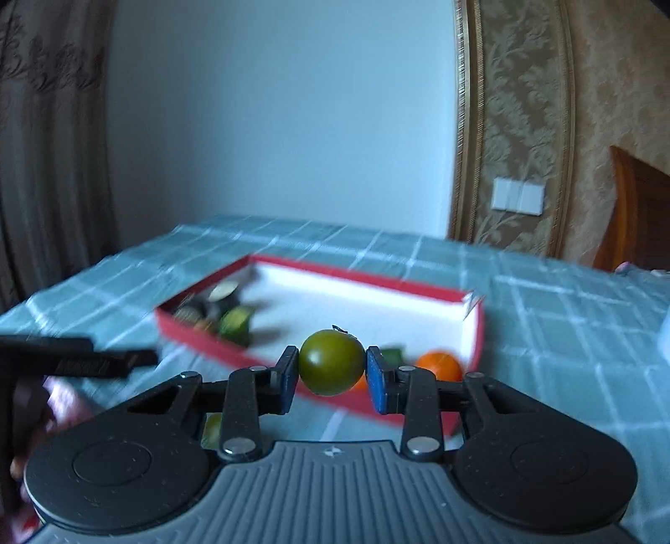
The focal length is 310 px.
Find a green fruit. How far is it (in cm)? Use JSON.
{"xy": [331, 361], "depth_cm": 12.4}
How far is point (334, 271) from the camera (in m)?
0.404
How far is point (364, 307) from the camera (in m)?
0.374
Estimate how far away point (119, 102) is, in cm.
81.9
